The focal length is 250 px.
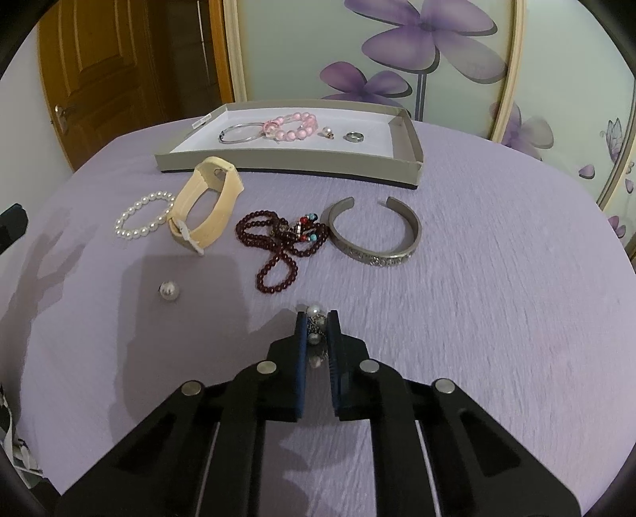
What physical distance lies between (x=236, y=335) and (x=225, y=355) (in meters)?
0.013

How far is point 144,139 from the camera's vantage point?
361 mm

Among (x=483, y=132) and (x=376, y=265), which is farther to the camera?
(x=483, y=132)

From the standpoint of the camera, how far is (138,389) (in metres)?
0.099

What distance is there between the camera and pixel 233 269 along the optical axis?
15.5 cm

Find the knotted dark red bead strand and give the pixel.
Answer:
[278,247]

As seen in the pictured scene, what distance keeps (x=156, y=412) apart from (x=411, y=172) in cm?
22.8

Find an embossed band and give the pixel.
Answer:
(378,239)

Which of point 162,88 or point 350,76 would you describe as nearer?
point 350,76

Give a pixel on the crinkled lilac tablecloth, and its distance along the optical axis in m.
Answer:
[497, 318], 0.125 m

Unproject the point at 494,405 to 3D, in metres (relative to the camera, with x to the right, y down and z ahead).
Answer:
(0.100, 0.082, 0.092)

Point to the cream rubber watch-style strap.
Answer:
(209, 203)

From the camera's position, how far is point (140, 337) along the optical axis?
4.80 inches

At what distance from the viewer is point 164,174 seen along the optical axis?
0.247m

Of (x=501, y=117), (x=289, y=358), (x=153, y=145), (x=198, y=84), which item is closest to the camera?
(x=289, y=358)

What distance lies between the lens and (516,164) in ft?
0.885

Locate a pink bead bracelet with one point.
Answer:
(292, 125)

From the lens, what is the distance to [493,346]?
0.114 meters

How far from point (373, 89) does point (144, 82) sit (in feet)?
4.856

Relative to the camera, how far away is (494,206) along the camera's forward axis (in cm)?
19.8

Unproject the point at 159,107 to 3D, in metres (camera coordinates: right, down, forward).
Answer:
(-1.094, -1.050, 1.202)

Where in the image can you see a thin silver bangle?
[241,132]

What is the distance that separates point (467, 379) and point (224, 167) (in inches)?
8.59
